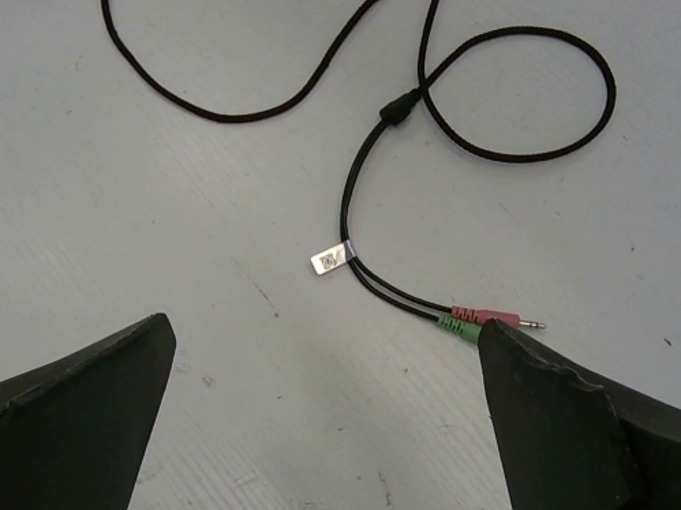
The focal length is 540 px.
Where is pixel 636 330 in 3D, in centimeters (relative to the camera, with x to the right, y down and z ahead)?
(15.3, 3.9, 27.0)

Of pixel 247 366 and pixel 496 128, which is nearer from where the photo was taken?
pixel 247 366

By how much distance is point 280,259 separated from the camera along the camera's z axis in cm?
29.2

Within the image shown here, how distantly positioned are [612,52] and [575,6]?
4.0 centimetres

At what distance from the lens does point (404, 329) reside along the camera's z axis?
0.276 metres

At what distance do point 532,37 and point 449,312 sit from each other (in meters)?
0.187

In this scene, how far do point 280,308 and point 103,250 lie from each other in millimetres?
107

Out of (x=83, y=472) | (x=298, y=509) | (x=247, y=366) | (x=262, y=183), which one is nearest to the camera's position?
(x=83, y=472)

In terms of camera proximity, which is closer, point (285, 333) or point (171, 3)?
point (285, 333)

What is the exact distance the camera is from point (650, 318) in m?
0.272

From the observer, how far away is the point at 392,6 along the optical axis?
347 millimetres

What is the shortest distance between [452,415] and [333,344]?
69 millimetres

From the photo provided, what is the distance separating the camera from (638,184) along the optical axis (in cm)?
29.8

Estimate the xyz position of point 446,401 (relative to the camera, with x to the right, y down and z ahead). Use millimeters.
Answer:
(53, 73, 263)

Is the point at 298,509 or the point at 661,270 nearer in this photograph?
the point at 298,509

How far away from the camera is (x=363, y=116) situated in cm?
32.0

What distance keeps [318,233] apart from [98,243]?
0.405ft

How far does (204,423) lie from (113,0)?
282 mm

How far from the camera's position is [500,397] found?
5.23 inches

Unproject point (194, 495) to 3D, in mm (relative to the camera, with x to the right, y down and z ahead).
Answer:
(-70, 116, 253)

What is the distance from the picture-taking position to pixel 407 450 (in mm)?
255

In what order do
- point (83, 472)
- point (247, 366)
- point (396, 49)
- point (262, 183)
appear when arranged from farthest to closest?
point (396, 49), point (262, 183), point (247, 366), point (83, 472)

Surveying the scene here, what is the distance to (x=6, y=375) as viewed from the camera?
0.277 meters
